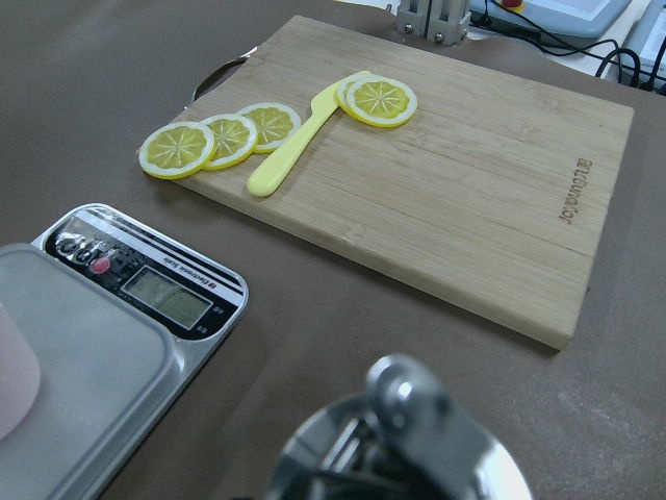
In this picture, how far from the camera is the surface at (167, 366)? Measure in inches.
9.4 inches
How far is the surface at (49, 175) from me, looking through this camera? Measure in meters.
0.376 meters
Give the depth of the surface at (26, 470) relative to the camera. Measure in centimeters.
20.9 centimeters
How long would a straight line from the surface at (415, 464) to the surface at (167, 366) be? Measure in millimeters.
131 millimeters
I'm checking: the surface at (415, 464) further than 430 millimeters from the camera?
no
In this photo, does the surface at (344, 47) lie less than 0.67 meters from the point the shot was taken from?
yes
